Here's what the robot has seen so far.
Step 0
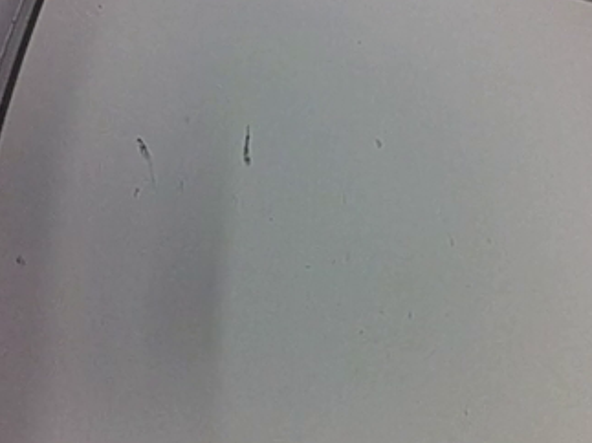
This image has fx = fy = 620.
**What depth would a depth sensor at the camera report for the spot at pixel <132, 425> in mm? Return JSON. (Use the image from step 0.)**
{"result_mm": 309}

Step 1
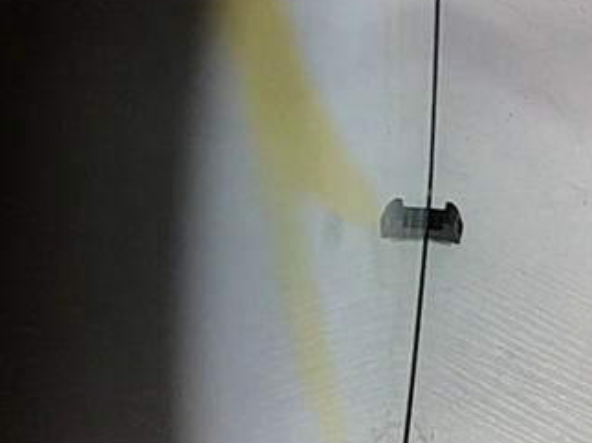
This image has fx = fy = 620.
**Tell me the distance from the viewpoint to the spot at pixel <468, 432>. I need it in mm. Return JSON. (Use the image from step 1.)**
{"result_mm": 305}

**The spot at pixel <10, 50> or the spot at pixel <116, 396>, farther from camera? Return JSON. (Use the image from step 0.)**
{"result": "spot at pixel <10, 50>"}

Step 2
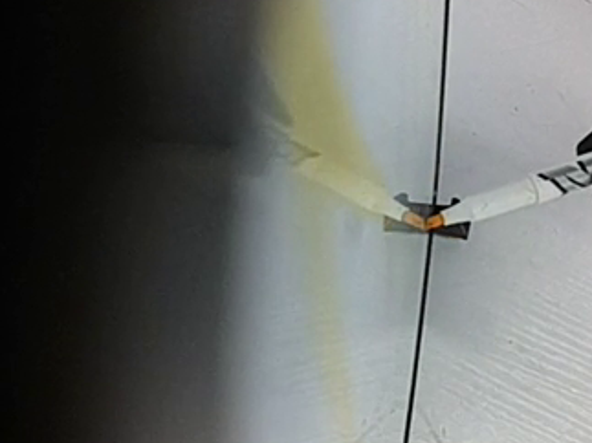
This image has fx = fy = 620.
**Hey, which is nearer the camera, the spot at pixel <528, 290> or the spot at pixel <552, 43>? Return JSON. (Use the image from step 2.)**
{"result": "spot at pixel <528, 290>"}

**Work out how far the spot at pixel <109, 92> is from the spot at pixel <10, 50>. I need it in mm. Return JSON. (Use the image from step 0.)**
{"result_mm": 84}

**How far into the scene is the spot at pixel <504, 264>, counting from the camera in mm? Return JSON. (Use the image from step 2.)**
{"result_mm": 342}

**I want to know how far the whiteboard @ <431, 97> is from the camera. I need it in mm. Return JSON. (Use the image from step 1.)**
{"result_mm": 382}

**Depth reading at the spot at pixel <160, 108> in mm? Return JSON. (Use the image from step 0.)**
{"result_mm": 380}

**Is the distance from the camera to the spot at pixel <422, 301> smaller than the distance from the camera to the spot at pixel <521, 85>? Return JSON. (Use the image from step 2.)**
{"result": true}

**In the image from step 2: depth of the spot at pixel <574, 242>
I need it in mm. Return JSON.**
{"result_mm": 352}

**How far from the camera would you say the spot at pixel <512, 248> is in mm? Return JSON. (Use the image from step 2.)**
{"result_mm": 346}

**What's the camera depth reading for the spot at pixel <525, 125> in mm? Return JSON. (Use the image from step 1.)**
{"result_mm": 388}

